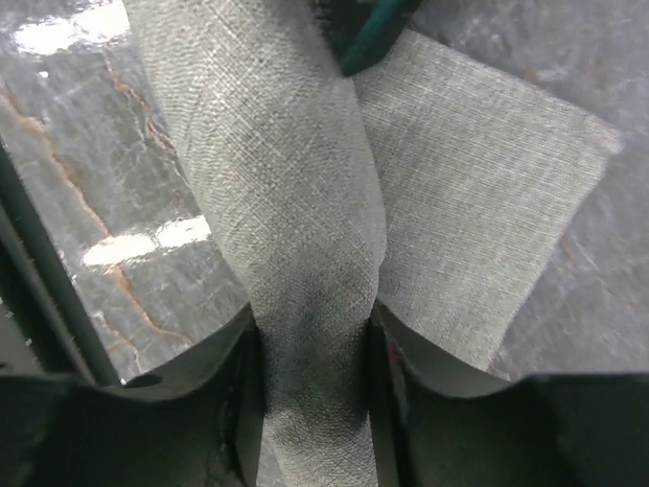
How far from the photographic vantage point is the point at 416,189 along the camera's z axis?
0.144 m

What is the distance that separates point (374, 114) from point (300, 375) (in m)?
0.086

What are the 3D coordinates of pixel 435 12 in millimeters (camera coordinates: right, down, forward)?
(35, -72, 127)

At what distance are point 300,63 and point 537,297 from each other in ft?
0.430

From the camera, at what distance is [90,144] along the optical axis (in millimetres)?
129

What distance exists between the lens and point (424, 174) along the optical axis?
143mm

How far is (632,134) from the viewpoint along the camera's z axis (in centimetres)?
14.7

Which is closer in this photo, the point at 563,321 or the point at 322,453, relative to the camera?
the point at 322,453

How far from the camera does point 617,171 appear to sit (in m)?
0.151

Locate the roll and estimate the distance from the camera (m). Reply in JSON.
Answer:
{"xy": [292, 203], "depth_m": 0.110}

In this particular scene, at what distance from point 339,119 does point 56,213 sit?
0.100 metres

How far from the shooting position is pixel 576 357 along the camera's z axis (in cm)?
17.9

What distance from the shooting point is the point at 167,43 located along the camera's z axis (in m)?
0.102

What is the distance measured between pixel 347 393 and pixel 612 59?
14.1 centimetres

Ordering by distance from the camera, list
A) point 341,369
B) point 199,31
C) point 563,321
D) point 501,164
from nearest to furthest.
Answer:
point 199,31, point 341,369, point 501,164, point 563,321

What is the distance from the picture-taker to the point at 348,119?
11.3 cm

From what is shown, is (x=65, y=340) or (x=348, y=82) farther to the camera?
(x=65, y=340)

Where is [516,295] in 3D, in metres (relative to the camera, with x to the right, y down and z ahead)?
(0.077, 0.021, 0.163)
